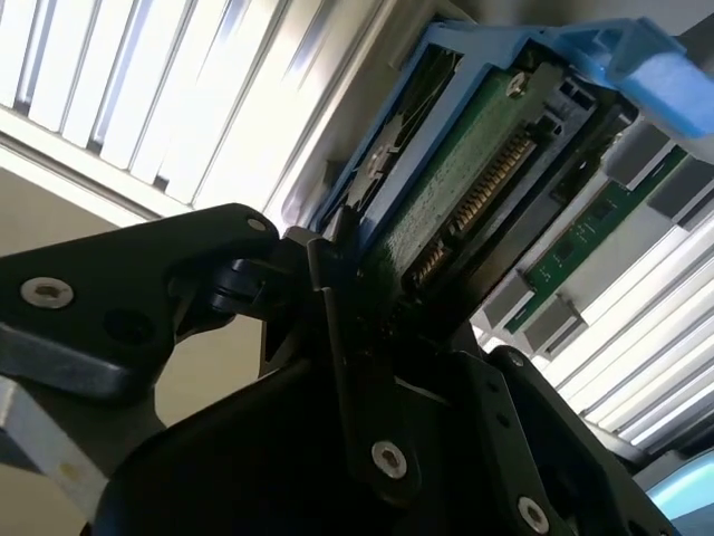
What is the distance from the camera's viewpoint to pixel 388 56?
22.7 cm

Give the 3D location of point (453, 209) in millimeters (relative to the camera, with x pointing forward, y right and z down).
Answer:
(103, 23, -13)

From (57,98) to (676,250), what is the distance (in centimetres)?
37.9

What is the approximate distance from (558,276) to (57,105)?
301mm

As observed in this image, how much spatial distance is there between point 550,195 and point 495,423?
0.05 metres

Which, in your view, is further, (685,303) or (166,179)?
(685,303)

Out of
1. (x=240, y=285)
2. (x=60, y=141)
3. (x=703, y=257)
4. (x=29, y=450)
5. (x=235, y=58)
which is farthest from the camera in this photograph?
(x=703, y=257)

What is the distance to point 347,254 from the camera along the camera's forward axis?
0.443ft

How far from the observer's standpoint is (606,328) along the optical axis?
0.31 meters

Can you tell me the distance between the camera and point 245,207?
0.12 meters

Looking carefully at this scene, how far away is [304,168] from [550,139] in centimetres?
17.9

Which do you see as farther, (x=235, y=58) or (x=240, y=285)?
(x=235, y=58)

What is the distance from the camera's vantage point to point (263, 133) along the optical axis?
0.813 ft

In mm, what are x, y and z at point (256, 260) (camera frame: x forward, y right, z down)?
(106, -24, -1)

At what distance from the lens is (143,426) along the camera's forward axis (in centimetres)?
6.5

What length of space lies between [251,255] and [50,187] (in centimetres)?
23.1

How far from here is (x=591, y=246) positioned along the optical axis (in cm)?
24.7

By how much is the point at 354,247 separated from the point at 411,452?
3.10 inches

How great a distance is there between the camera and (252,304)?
10.6 centimetres

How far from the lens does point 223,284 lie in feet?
0.33

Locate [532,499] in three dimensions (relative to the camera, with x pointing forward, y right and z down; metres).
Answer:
(0.071, 0.029, 0.038)

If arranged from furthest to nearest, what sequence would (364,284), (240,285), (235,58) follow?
1. (235,58)
2. (364,284)
3. (240,285)

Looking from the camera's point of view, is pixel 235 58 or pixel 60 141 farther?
pixel 60 141
